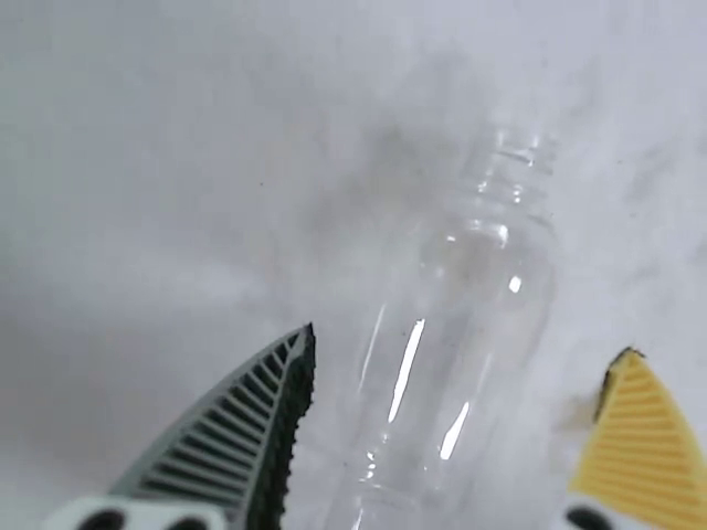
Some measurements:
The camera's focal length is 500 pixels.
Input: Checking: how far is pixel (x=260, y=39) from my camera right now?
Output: From where the picture was taken, pixel (x=260, y=39) is about 12.5 cm away.
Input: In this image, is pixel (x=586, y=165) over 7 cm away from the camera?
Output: Yes
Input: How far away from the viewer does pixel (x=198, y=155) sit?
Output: Judging by eye, pixel (x=198, y=155) is 13.2 cm from the camera.
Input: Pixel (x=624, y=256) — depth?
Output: Pixel (x=624, y=256) is at a depth of 13.7 cm.
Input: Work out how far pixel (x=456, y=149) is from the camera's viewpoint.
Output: Looking through the camera, pixel (x=456, y=149) is about 13.0 cm away.
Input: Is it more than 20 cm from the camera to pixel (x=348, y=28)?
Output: No
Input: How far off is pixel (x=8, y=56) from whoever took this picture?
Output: Looking through the camera, pixel (x=8, y=56) is about 12.7 cm away.
